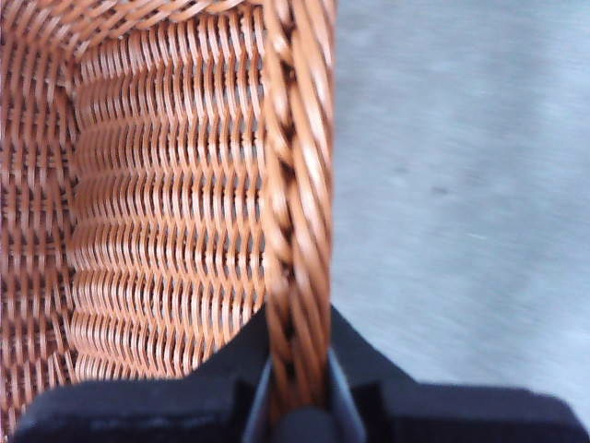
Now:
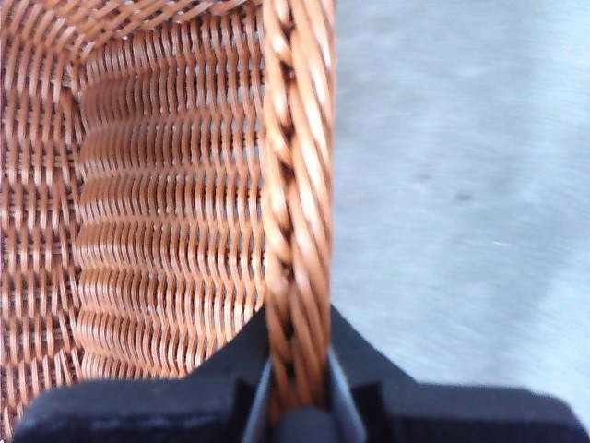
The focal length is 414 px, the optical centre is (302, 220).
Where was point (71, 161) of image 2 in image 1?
[65, 161]
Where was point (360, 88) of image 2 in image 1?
[340, 86]
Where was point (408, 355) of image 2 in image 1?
[389, 348]
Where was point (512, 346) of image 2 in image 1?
[490, 337]
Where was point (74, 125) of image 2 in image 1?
[68, 125]
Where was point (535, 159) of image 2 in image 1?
[510, 151]
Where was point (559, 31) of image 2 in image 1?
[533, 24]
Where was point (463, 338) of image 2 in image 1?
[442, 330]
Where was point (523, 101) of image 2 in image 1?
[498, 94]
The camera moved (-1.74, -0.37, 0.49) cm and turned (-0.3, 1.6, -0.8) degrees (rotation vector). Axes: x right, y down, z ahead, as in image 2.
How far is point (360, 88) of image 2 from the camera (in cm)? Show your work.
Same point in image 1: (340, 86)
Lens distortion: small
Corrected for the turn = (340, 86) rotated by (0.3, -1.6, 0.8) degrees = (330, 84)
Parallax in x = 330 - 360 = -30 px
Pixels from centre = 330 - 302 = 28 px
Depth = (focal length × move right - pixels from centre × move ahead) / parallax = (414 × (-1.74) - 28 × 0.49) / (-30) = (-720.36 - 13.72) / (-30) = -734.08 / (-30) = 24.5 cm
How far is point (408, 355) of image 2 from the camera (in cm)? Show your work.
Same point in image 1: (389, 348)
Lens distortion: small
Corrected for the turn = (389, 348) rotated by (0.3, -1.6, 0.8) degrees = (375, 346)
Parallax in x = 375 - 408 = -33 px
Pixels from centre = 375 - 302 = 73 px
Depth = (focal length × move right - pixels from centre × move ahead) / parallax = (414 × (-1.74) - 73 × 0.49) / (-33) = (-720.36 - 35.77) / (-33) = -756.13 / (-33) = 22.9 cm
